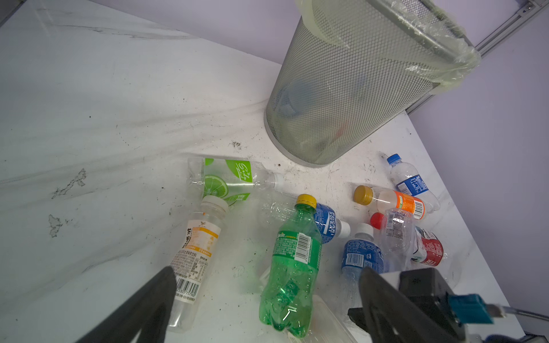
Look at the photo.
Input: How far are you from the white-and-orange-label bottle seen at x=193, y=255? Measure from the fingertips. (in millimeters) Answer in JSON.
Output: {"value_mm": 169}
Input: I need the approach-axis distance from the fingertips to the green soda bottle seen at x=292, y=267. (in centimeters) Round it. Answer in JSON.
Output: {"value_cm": 9}
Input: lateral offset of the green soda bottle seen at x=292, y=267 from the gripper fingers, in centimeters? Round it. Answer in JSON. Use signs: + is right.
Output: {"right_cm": 3}
